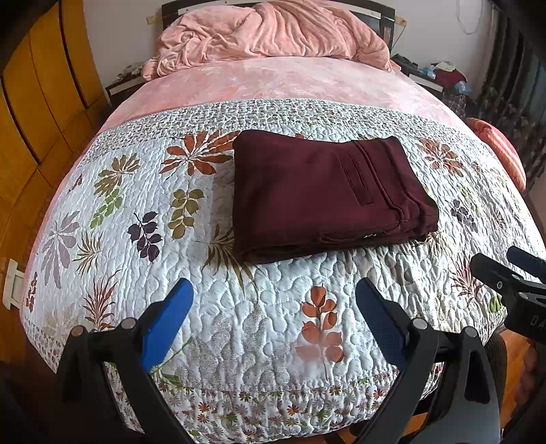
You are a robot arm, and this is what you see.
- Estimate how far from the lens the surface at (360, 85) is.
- 26.1 inches
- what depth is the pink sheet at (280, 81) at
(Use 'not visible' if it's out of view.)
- 25.0 inches
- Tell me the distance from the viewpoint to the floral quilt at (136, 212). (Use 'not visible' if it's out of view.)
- 12.1 inches
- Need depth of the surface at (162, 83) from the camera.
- 29.9 inches
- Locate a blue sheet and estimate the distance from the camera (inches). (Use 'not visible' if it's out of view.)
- not visible
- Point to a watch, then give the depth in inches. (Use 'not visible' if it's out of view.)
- not visible
